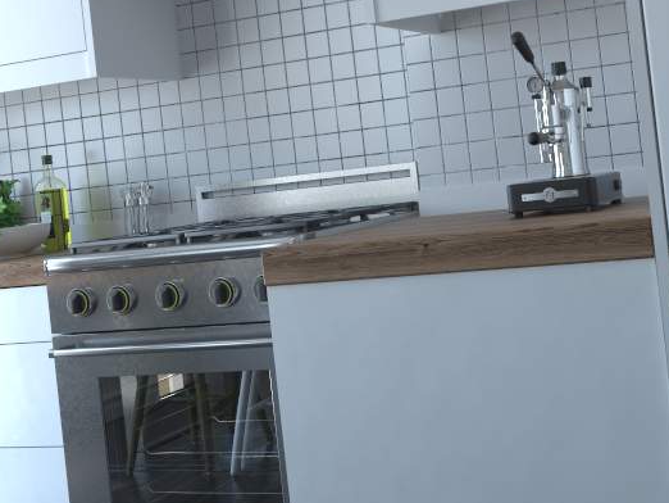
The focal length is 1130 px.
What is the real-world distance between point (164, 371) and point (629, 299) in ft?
3.76

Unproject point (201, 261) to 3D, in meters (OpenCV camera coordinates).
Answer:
(-0.29, 0.02, 2.55)

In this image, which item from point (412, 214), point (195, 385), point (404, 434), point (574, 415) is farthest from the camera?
point (412, 214)

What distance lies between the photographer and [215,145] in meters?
3.29

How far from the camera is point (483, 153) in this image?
109 inches

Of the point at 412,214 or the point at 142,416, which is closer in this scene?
the point at 142,416

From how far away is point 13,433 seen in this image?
3068mm

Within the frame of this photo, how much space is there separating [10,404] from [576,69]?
5.49ft

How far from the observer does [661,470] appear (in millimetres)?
1952

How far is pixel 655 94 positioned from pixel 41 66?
1798 mm

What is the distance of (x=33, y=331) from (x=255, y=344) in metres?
0.81

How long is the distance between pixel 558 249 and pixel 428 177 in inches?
35.0

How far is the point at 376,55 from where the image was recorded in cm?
303

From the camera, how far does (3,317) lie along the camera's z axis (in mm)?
3043

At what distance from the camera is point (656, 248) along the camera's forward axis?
190 centimetres

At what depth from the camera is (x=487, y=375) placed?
82.0 inches

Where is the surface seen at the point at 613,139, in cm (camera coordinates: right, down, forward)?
(66, -26, 261)

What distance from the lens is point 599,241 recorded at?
1.95 m

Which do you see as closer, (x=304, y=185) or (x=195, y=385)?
(x=195, y=385)

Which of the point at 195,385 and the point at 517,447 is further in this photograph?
the point at 195,385

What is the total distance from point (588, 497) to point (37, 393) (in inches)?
61.4

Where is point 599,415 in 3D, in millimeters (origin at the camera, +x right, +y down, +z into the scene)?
(468, 289, 1994)

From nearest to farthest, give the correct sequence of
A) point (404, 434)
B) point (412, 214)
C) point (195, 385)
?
point (404, 434)
point (195, 385)
point (412, 214)
